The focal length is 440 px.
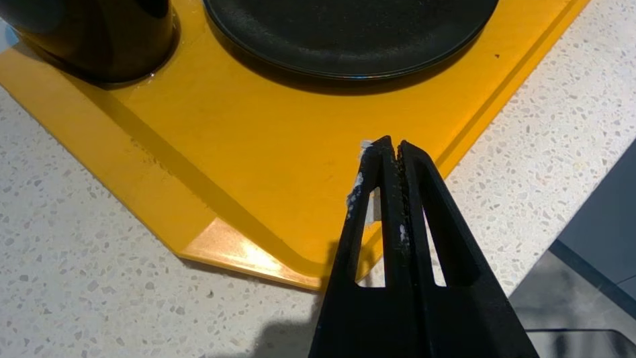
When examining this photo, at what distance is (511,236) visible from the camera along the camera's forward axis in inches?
8.86

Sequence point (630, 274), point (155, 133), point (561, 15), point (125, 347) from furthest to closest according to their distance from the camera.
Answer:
point (630, 274) > point (561, 15) > point (155, 133) > point (125, 347)

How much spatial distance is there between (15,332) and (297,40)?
8.45 inches

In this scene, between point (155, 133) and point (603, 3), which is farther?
point (603, 3)

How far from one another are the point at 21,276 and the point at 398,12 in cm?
26.4

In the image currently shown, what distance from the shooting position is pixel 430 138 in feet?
0.829

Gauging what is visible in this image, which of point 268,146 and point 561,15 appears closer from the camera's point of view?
point 268,146

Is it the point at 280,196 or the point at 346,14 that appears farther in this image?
the point at 346,14

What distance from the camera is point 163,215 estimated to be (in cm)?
21.4

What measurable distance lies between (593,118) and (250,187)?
0.210 metres

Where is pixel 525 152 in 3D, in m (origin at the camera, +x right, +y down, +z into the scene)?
(0.121, -0.016, 0.246)

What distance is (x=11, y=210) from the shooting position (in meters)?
0.253

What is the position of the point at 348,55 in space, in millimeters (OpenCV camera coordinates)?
(19, -76, 267)

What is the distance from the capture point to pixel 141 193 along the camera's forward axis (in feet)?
0.721

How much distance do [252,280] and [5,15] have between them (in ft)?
0.580

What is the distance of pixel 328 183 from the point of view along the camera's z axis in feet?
0.805

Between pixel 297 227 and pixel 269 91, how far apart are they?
0.091m

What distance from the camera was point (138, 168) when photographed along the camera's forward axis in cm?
22.7

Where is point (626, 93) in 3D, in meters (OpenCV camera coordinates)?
(0.196, -0.054, 0.260)

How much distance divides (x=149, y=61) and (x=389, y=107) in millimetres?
150

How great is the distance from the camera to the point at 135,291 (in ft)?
0.747

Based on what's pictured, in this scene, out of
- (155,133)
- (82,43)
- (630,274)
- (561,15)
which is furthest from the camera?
(630,274)

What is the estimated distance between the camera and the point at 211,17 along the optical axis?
27.7 cm
